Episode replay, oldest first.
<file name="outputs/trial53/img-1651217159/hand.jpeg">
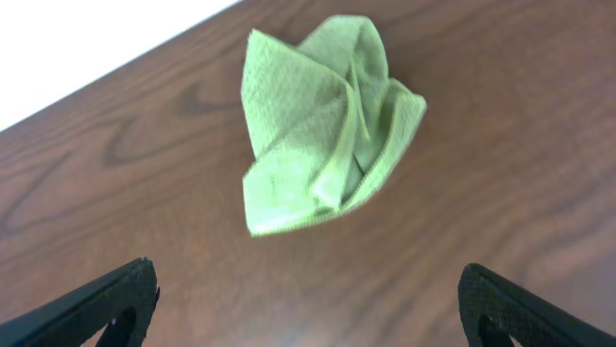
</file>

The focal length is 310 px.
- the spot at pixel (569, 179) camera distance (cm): 23.3
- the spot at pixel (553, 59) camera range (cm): 25.4
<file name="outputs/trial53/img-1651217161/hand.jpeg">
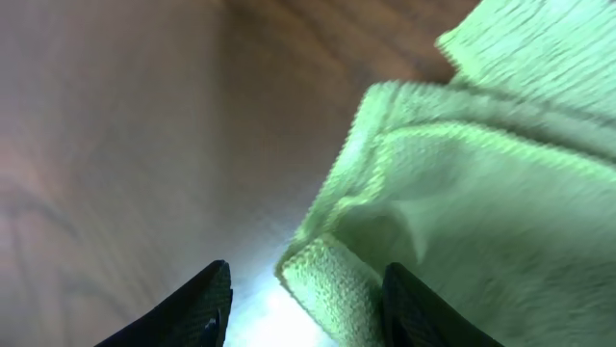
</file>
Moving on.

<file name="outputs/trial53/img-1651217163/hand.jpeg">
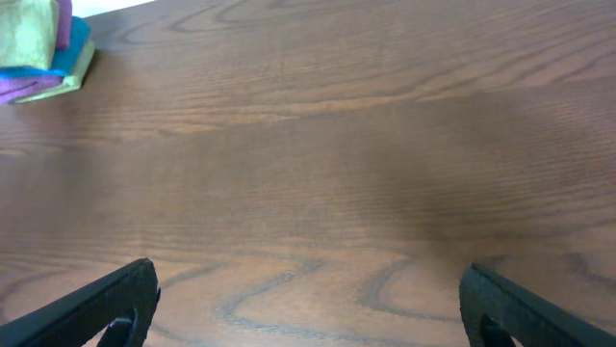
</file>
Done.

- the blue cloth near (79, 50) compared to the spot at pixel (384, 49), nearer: spot at pixel (384, 49)
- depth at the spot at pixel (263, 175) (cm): 36.5
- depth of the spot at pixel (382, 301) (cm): 27.4
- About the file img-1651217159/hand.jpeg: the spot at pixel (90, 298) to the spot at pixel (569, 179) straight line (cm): 29.7
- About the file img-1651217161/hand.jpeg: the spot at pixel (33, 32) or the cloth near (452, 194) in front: cloth near (452, 194)
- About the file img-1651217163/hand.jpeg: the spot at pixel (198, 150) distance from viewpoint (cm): 40.8
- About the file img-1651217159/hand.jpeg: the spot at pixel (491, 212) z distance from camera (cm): 23.7
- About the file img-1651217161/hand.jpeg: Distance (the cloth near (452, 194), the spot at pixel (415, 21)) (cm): 7.8
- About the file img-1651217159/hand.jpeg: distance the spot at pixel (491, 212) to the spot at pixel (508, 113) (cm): 8.3
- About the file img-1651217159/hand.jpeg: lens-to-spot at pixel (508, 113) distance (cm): 25.1
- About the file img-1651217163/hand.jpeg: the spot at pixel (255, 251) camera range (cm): 32.5
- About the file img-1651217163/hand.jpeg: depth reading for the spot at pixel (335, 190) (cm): 33.4
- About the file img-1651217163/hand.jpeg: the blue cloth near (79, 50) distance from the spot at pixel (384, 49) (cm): 51.5
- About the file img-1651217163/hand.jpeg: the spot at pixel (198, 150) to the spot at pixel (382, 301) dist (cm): 28.4
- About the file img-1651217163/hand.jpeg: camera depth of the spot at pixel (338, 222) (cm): 31.7
